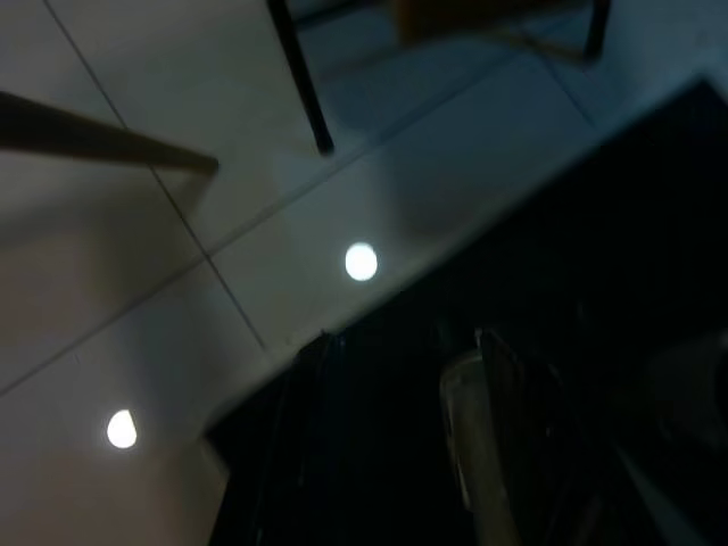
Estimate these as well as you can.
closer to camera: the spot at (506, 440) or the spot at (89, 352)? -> spot at (506, 440)
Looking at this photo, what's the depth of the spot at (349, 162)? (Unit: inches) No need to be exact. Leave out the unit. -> 28
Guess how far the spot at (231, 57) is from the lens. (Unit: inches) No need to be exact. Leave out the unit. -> 29
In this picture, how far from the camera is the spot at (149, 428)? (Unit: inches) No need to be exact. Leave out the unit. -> 28
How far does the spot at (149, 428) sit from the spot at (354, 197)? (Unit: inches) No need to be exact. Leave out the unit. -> 19
